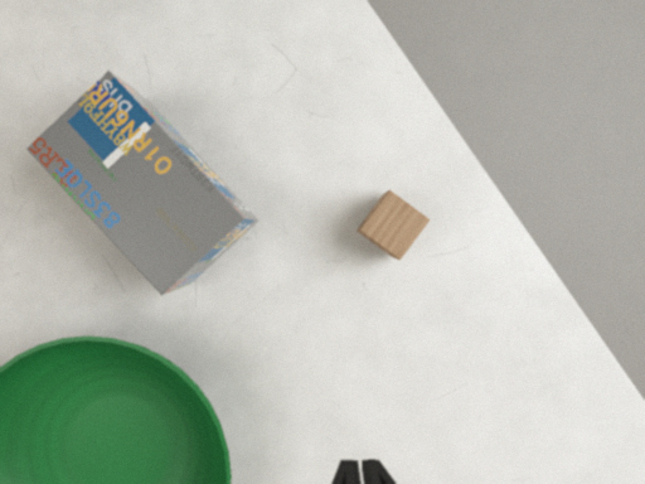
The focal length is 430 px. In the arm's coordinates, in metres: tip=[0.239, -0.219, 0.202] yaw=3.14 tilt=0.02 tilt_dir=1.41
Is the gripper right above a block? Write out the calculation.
Block: pixel (393, 224)
Where the gripper would land: (342, 342)
Gap right in the picture ~ 0.032 m
Gap up in the picture ~ 0.084 m
Picture right, in the arm's axes = (cos(yaw), sin(yaw)) = (cos(3.14), sin(3.14)) = (-1.000, 0.002)
Picture up, in the arm's axes = (-sin(yaw), cos(yaw)) = (-0.002, -1.000)
Move = gap right * picture right + gap up * picture up = 0.032 * (-1.000, 0.002) + 0.084 * (-0.002, -1.000) = (-0.032, -0.084) m
Goal = tip + move = (0.239, -0.219) + (-0.032, -0.084) = (0.207, -0.303) m
Length of the move = sqrt((-0.032)**2 + (-0.084)**2) = 0.090 m
Lined up (within 0.02 m)? 0.090 >= 0.02, so no
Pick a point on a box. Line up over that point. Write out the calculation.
Box: pixel (142, 184)
Where the gripper would land: (342, 342)
Gap right in the picture ~ -0.118 m
Gap up in the picture ~ 0.110 m
Picture right, in the arm's axes = (cos(yaw), sin(yaw)) = (cos(3.14), sin(3.14)) = (-1.000, 0.002)
Picture up, in the arm's axes = (-sin(yaw), cos(yaw)) = (-0.002, -1.000)
Move = gap right * picture right + gap up * picture up = -0.118 * (-1.000, 0.002) + 0.110 * (-0.002, -1.000) = (0.118, -0.110) m
Goal = tip + move = (0.239, -0.219) + (0.118, -0.110) = (0.357, -0.329) m
Length of the move = sqrt(0.118**2 + (-0.110)**2) = 0.161 m
Already lined up (within 0.02 m)? 0.161 >= 0.02, so no
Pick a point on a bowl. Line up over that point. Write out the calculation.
Bowl: pixel (106, 417)
Where the gripper would land: (342, 342)
Gap right in the picture ~ -0.172 m
Gap up in the picture ~ -0.050 m
Picture right, in the arm's axes = (cos(yaw), sin(yaw)) = (cos(3.14), sin(3.14)) = (-1.000, 0.002)
Picture up, in the arm's axes = (-sin(yaw), cos(yaw)) = (-0.002, -1.000)
Move = gap right * picture right + gap up * picture up = -0.172 * (-1.000, 0.002) + (-0.050) * (-0.002, -1.000) = (0.172, 0.050) m
Goal = tip + move = (0.239, -0.219) + (0.172, 0.050) = (0.411, -0.169) m
Length of the move = sqrt(0.172**2 + 0.050**2) = 0.179 m
Already lined up (within 0.02 m)? 0.179 >= 0.02, so no
